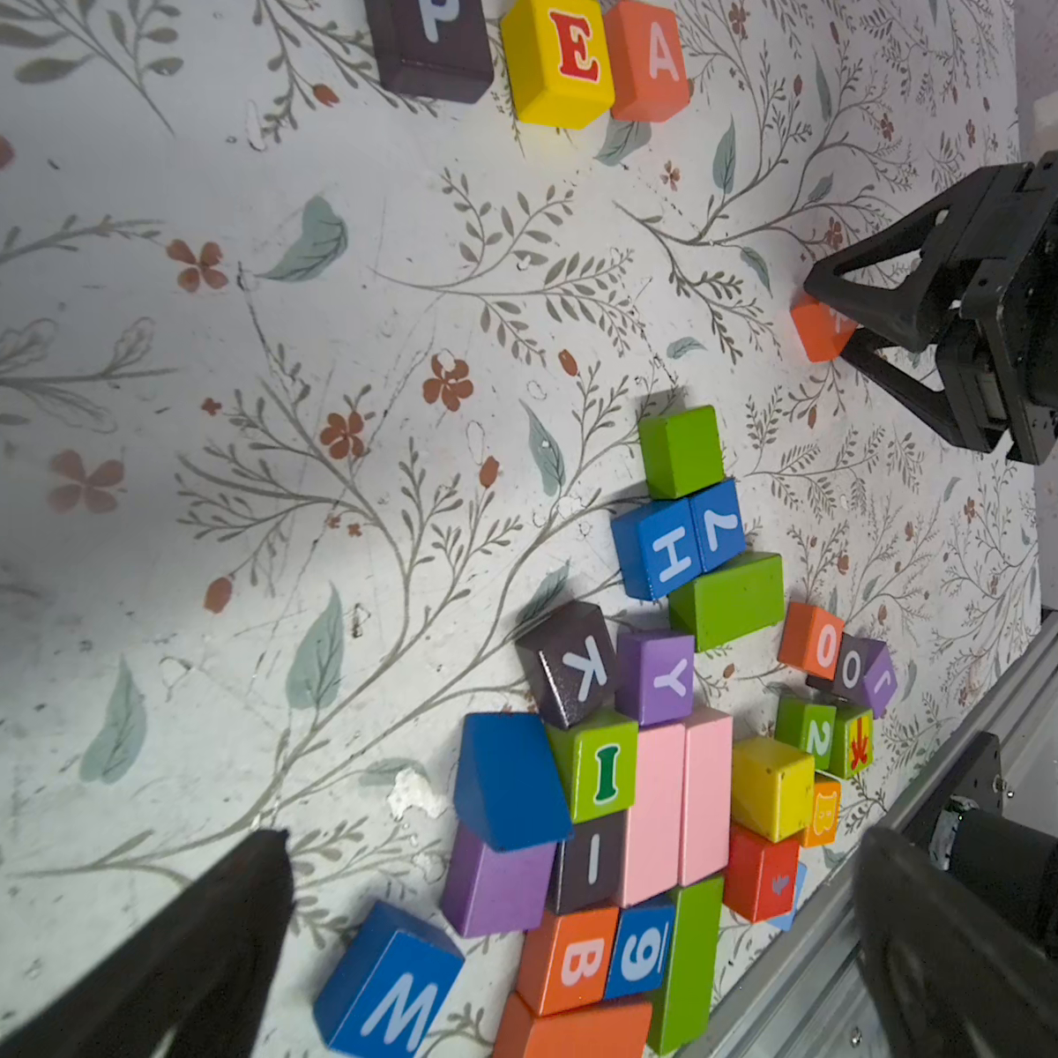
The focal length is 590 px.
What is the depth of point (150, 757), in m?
0.14
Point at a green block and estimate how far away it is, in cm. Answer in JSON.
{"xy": [726, 604], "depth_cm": 25.2}
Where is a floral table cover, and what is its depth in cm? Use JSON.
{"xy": [237, 336], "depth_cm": 15.4}
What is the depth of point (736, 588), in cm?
25.6
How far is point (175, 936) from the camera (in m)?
0.07
